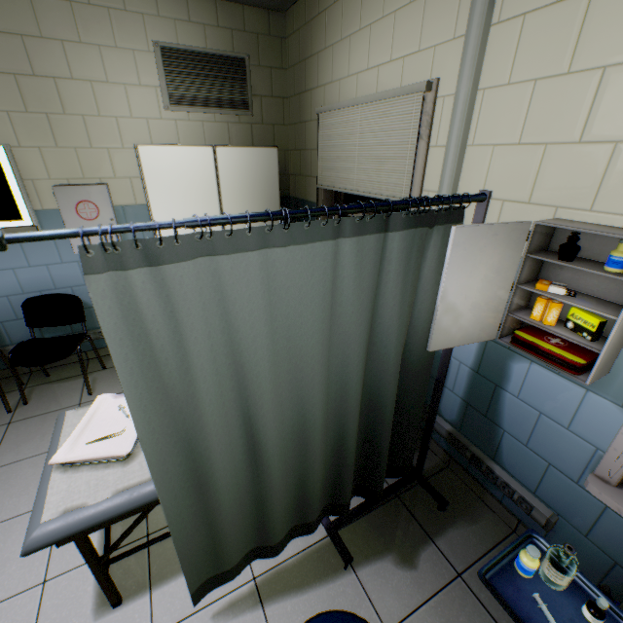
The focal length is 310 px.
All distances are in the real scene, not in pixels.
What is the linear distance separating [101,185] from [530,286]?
332 cm

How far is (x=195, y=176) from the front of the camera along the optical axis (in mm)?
2732

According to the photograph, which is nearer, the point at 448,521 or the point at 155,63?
the point at 448,521

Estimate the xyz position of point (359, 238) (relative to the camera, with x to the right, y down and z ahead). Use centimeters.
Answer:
(17, -26, 110)

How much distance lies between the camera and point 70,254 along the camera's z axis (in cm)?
303

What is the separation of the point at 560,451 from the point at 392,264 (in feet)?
4.42

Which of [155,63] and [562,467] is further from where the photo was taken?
[155,63]

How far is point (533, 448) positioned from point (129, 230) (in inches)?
83.8

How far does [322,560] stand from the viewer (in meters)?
1.77

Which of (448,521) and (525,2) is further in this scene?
(448,521)

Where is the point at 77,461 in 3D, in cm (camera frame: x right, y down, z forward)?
(-109, 70, 146)

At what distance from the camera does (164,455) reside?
3.47 feet

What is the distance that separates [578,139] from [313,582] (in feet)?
8.02

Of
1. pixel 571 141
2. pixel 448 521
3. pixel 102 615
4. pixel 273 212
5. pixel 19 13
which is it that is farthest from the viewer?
pixel 19 13

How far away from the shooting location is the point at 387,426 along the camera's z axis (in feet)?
5.26

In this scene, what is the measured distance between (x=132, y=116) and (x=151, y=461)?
10.2 feet

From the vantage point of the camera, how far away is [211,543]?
1.36m

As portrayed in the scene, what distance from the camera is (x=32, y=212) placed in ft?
8.89

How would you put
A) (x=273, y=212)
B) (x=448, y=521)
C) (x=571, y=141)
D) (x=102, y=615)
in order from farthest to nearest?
(x=448, y=521) → (x=102, y=615) → (x=571, y=141) → (x=273, y=212)

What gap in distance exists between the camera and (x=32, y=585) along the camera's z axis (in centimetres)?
165

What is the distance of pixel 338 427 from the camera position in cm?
149

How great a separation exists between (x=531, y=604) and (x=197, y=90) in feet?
13.3

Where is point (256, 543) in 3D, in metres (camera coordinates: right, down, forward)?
(-0.27, 1.15, 1.55)
